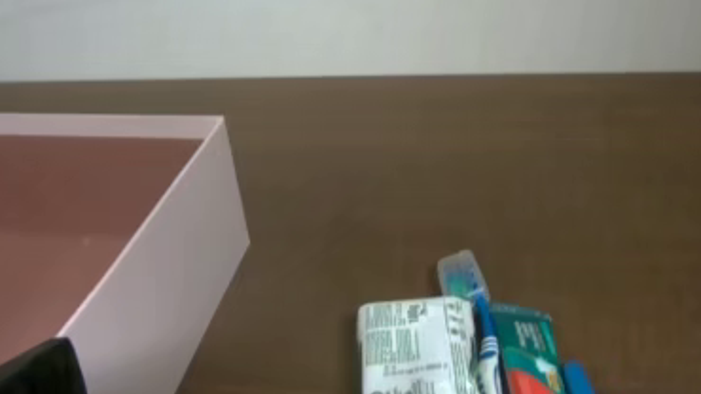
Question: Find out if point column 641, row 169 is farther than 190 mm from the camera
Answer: yes

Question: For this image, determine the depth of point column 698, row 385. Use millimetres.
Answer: 291

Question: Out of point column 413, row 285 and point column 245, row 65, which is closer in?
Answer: point column 413, row 285

